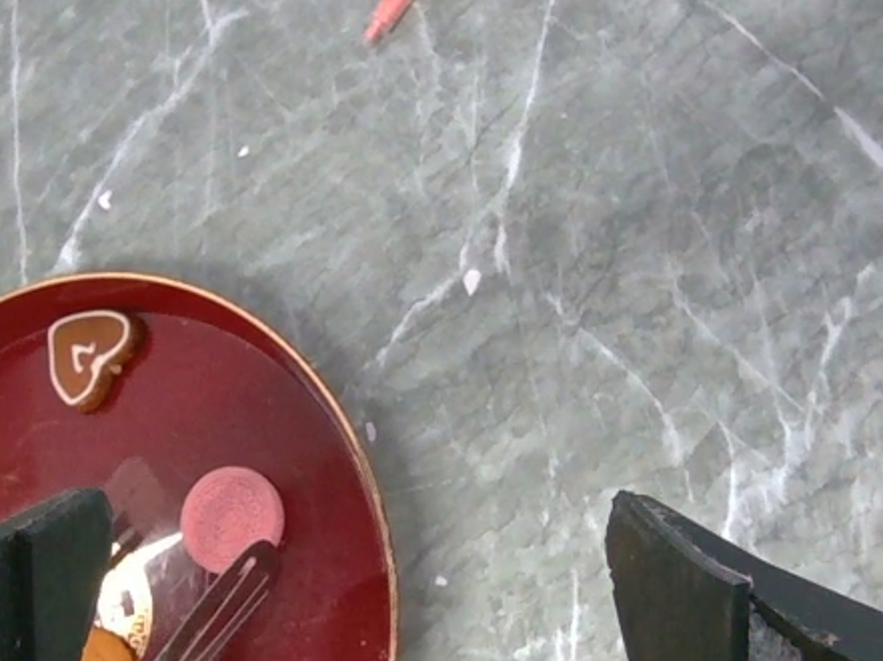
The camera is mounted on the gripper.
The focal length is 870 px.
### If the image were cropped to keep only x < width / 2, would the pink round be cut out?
No

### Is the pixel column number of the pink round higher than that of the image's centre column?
No

